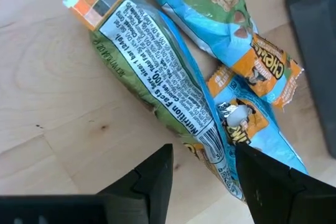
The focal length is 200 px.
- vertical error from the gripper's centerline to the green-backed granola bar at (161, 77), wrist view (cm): 3.8 up
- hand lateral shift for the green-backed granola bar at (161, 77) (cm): 2.2 left
